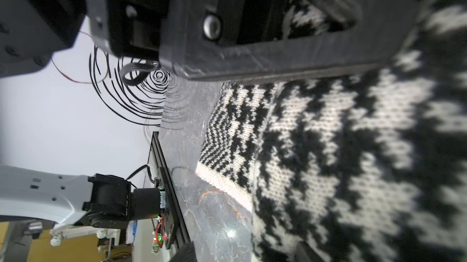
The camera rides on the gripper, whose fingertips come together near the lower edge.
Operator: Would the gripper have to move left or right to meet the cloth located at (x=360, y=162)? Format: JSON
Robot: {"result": "right"}
